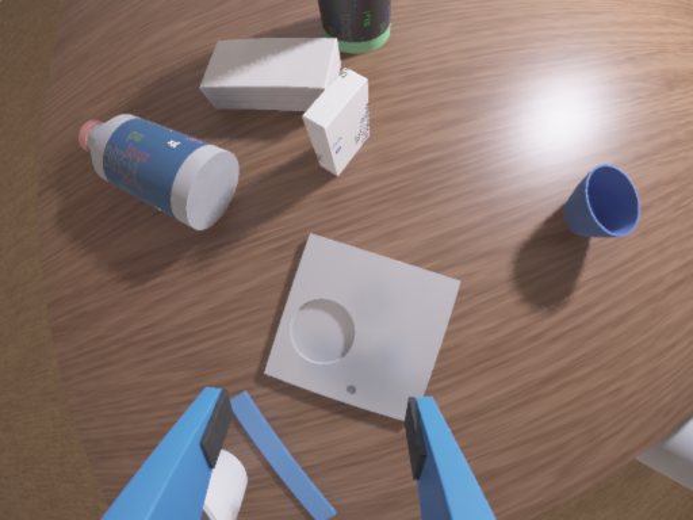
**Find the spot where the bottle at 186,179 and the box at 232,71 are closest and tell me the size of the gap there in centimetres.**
4 cm

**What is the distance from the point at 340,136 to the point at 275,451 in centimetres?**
23 cm

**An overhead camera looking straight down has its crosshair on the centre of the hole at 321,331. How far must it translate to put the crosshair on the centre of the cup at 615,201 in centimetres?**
23 cm

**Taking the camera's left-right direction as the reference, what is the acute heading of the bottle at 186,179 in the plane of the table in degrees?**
26°

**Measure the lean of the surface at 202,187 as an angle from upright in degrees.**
0°

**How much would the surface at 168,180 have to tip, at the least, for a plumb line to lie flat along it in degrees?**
72°

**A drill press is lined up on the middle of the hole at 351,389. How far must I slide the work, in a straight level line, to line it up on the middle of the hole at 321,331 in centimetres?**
5 cm

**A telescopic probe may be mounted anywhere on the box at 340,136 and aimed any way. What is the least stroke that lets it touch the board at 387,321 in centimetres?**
5 cm

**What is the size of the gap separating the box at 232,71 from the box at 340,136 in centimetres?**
2 cm

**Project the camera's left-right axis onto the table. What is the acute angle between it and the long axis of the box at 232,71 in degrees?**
9°

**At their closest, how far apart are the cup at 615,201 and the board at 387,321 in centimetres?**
10 cm

